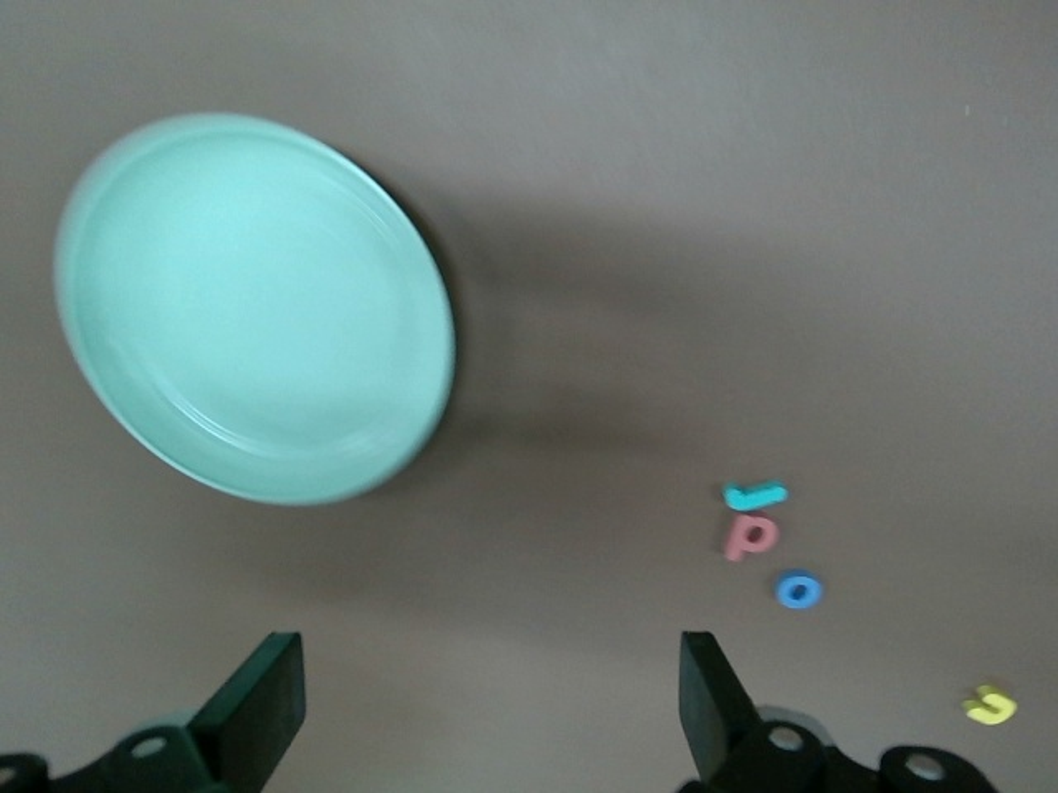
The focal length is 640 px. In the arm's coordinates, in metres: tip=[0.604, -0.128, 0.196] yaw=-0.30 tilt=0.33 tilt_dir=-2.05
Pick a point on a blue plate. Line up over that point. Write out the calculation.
Blue plate: pixel (255, 309)
Spot straight below the gripper: (535, 369)
Offset right in the picture ≈ -0.149 m
Offset up in the picture ≈ 0.036 m
Picture right, in the arm's axes = (cos(yaw), sin(yaw)) = (cos(-0.30), sin(-0.30)) = (0.955, -0.296)
Picture up, in the arm's axes = (-sin(yaw), cos(yaw)) = (0.296, 0.955)
Move = offset right × picture right + offset up × picture up = -0.149 × (0.955, -0.296) + 0.036 × (0.296, 0.955) = (-0.132, 0.078) m
New position = tip + move = (0.604, -0.128) + (-0.132, 0.078) = (0.472, -0.050) m
Length of the move = √((-0.132)² + 0.078²) = 0.153 m
Lined up before moving (within 0.02 m)? 0.153 ≥ 0.02, so no
